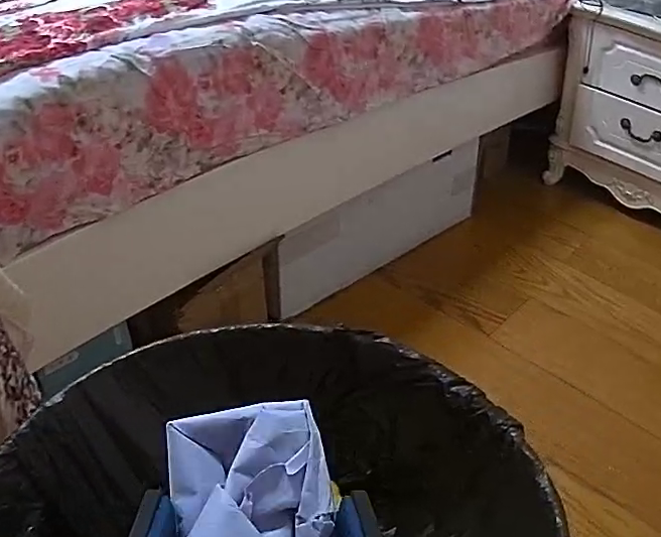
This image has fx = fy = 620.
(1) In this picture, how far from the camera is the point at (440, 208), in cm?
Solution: around 144.8 cm
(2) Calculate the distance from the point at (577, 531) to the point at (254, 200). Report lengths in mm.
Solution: around 711 mm
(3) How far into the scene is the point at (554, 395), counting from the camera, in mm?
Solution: around 1075 mm
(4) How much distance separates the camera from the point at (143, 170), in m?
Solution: around 0.765 m
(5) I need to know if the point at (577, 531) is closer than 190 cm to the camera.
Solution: yep
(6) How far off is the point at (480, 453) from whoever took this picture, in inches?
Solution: around 11.5 in
